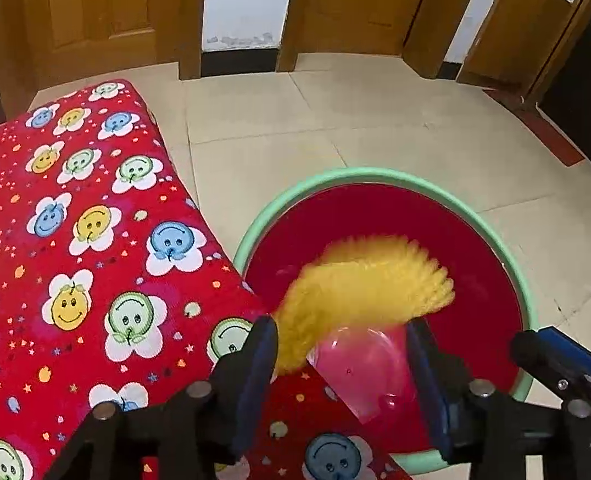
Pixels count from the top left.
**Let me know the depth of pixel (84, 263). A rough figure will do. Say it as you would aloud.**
eighteen centimetres

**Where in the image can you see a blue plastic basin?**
not found

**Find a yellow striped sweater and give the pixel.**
not in view

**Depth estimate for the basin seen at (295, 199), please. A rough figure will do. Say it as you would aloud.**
twenty-eight centimetres

